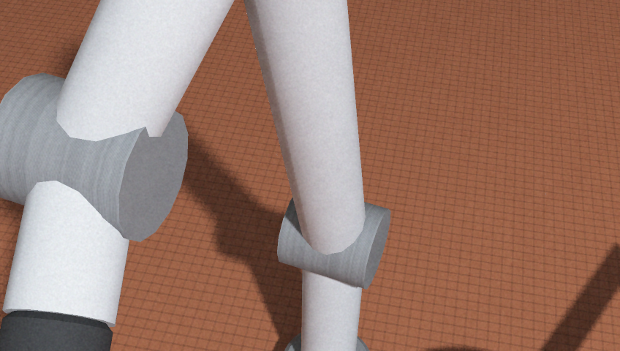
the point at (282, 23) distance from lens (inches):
13.5
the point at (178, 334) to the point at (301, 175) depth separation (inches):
11.2
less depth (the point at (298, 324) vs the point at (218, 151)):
point at (298, 324)
